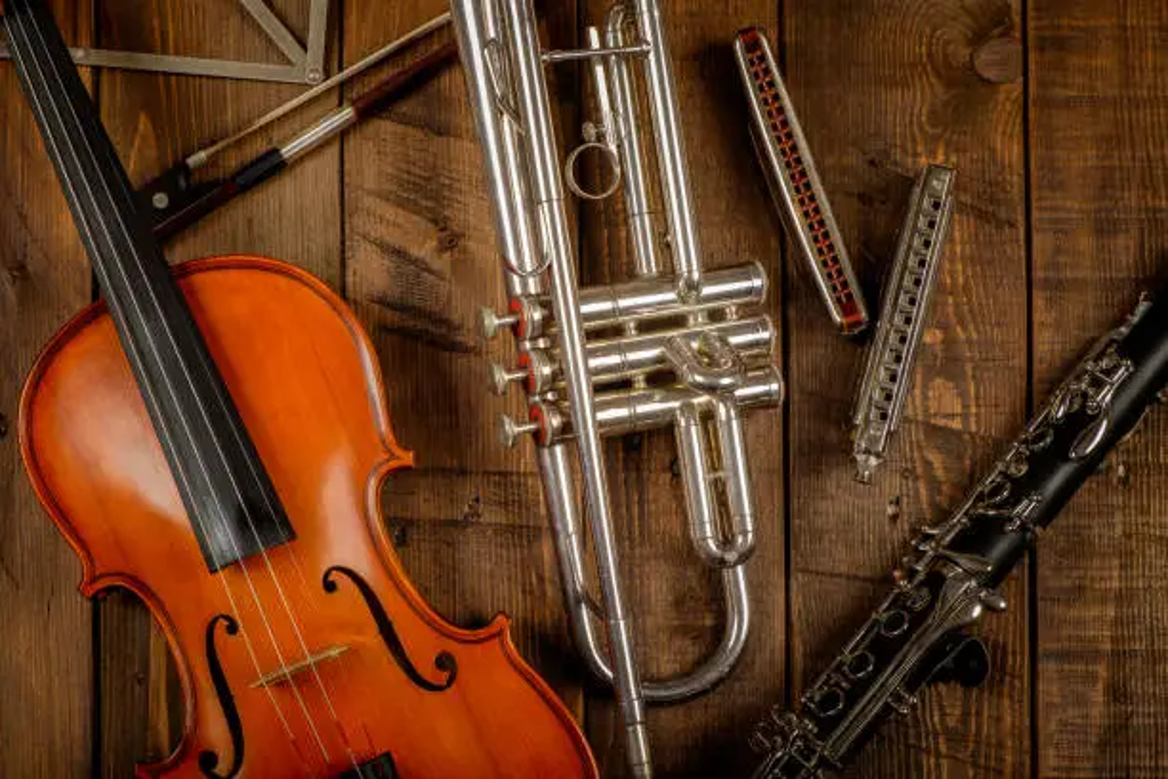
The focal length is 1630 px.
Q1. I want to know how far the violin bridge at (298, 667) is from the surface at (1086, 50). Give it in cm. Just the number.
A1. 47.8

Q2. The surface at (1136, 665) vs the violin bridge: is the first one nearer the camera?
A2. nope

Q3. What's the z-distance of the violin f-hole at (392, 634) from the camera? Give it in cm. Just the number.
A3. 67.9

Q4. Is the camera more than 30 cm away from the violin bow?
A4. yep

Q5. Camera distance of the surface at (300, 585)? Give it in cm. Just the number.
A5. 68.0

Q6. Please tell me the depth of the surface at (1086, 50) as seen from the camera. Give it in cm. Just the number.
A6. 80.0

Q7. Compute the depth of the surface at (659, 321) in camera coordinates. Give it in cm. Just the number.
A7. 73.9

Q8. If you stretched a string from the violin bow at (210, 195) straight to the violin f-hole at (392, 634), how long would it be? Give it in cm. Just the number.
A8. 22.5

